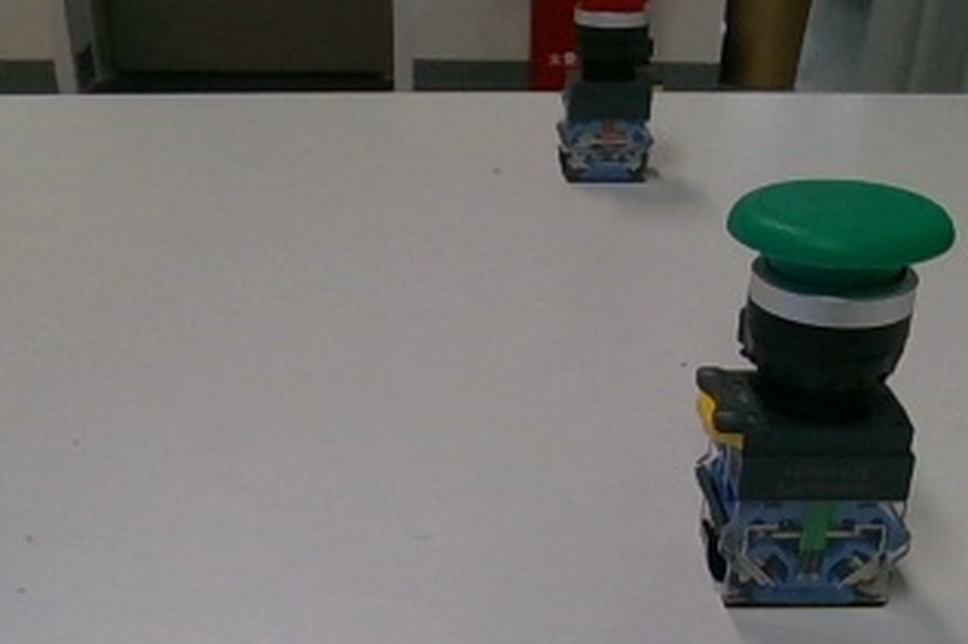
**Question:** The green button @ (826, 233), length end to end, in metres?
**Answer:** 0.036

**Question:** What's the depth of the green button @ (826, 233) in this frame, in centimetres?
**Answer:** 20.3

